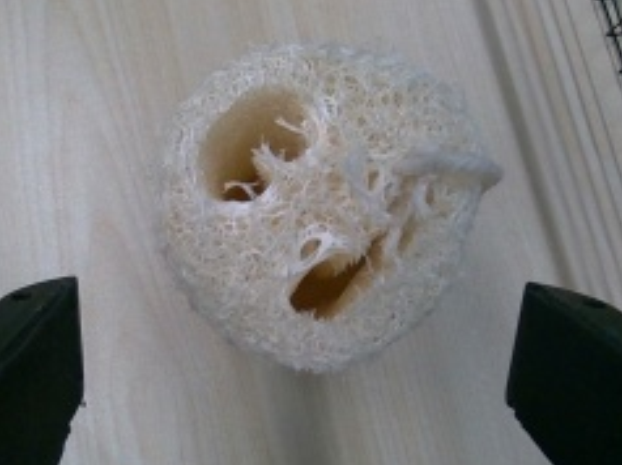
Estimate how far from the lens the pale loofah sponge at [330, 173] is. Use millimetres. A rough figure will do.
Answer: 102 millimetres
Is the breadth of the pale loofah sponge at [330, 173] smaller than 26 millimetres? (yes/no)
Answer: no
